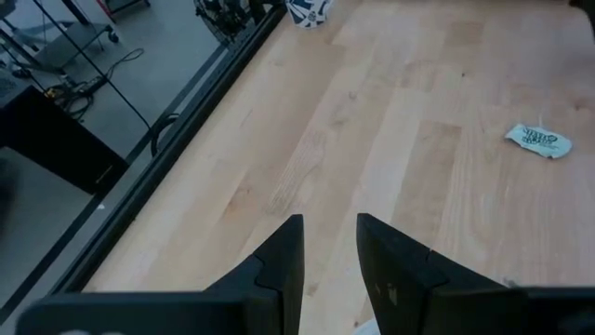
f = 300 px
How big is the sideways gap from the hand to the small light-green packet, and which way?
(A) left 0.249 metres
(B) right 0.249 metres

B

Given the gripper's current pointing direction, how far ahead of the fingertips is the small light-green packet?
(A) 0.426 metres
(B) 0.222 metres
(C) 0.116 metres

B

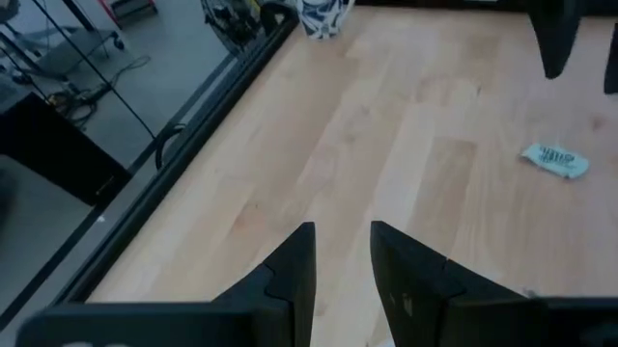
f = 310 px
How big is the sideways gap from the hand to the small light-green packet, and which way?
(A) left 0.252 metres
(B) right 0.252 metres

B

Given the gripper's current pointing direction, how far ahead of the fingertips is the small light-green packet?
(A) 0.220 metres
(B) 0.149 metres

A

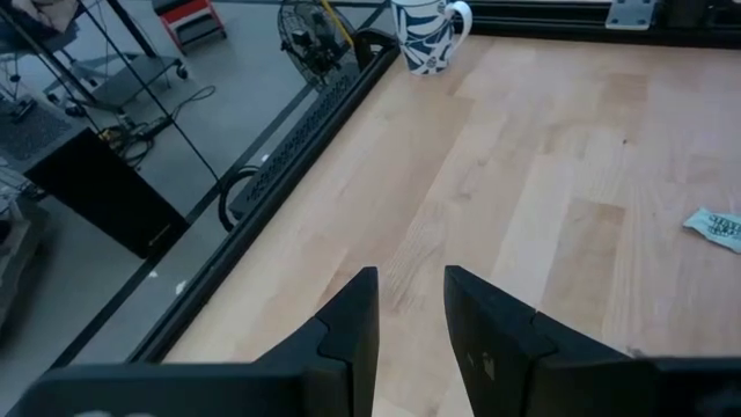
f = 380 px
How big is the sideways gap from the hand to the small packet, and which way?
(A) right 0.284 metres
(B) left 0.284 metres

A

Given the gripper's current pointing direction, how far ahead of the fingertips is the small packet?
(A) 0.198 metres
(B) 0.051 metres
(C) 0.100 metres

A

